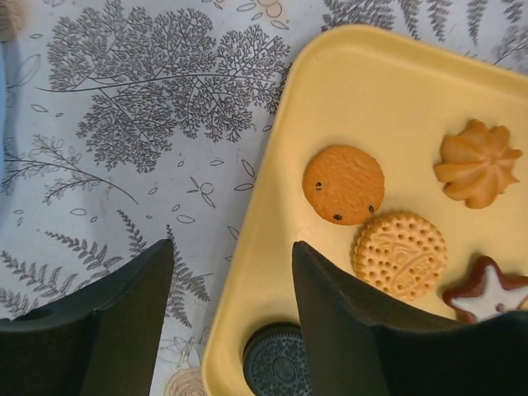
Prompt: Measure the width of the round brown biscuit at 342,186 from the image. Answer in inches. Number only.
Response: 1.7

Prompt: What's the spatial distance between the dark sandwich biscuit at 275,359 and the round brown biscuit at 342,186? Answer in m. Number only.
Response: 0.100

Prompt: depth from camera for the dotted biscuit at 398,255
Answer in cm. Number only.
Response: 18.7

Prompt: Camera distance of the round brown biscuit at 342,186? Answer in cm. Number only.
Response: 18.6

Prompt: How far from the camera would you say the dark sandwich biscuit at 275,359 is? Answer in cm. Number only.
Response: 19.1

